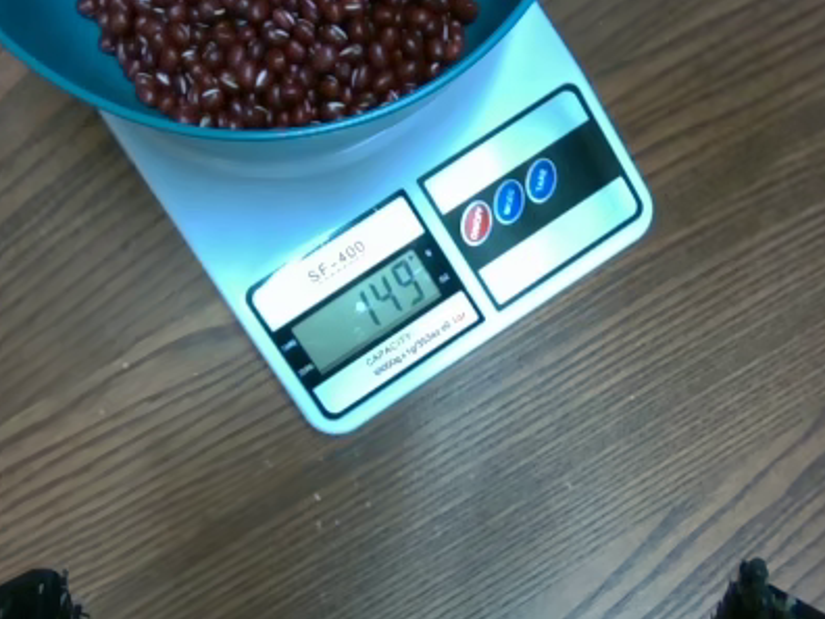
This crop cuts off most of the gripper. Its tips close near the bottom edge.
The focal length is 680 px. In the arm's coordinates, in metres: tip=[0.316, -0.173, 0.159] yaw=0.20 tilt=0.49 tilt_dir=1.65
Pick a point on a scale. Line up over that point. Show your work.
Scale: pixel (386, 246)
Spot straight below the gripper: (374, 470)
Error right in the picture ≈ 0.003 m
Error up in the picture ≈ 0.083 m
Picture right, in the arm's axes = (cos(yaw), sin(yaw)) = (cos(0.20), sin(0.20)) = (0.980, 0.199)
Picture up, in the arm's axes = (-sin(yaw), cos(yaw)) = (-0.199, 0.980)
Move = error right · picture right + error up · picture up = 0.003 · (0.980, 0.199) + 0.083 · (-0.199, 0.980) = (-0.014, 0.082) m
Target = tip + move = (0.316, -0.173) + (-0.014, 0.082) = (0.302, -0.091) m
Length of the move = √((-0.014)² + 0.082²) = 0.083 m
Lined up already (within 0.02 m)? 0.083 ≥ 0.02, so no
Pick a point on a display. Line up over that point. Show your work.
Display: pixel (394, 292)
Spot straight below the gripper: (374, 470)
Error right in the picture ≈ 0.006 m
Error up in the picture ≈ 0.067 m
Picture right, in the arm's axes = (cos(yaw), sin(yaw)) = (cos(0.20), sin(0.20)) = (0.980, 0.199)
Picture up, in the arm's axes = (-sin(yaw), cos(yaw)) = (-0.199, 0.980)
Move = error right · picture right + error up · picture up = 0.006 · (0.980, 0.199) + 0.067 · (-0.199, 0.980) = (-0.007, 0.067) m
Target = tip + move = (0.316, -0.173) + (-0.007, 0.067) = (0.309, -0.106) m
Length of the move = √((-0.007)² + 0.067²) = 0.067 m
Lined up already (within 0.02 m)? 0.067 ≥ 0.02, so no
